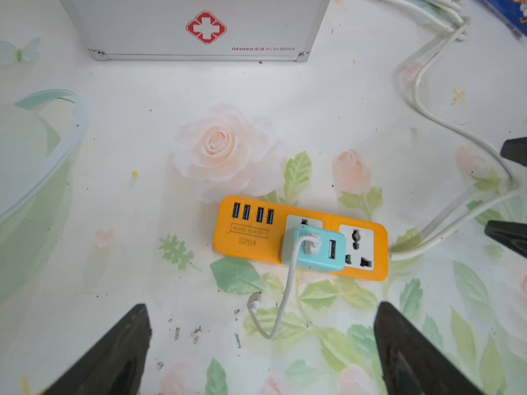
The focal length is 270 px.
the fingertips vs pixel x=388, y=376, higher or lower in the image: higher
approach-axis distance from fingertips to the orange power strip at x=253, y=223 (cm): 13.2
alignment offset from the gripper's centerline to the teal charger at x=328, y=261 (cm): right 4.5, down 5.7
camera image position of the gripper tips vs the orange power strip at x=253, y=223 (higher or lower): lower
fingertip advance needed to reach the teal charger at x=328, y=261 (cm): 8.3
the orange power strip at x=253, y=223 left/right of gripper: left
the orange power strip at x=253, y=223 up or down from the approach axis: down
